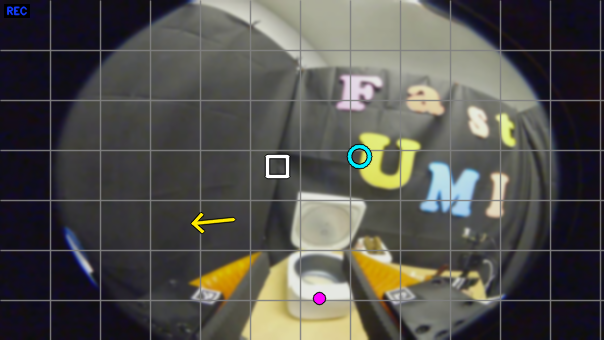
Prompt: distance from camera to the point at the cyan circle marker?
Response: It's about 96.7 cm away.

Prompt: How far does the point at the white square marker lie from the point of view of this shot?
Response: The depth is 121.3 cm.

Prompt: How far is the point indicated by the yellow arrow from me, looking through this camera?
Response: Close to 67.6 cm.

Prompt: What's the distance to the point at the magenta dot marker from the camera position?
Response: Roughly 31.6 cm.

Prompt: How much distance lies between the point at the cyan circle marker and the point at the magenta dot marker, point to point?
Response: 85.9 cm or so.

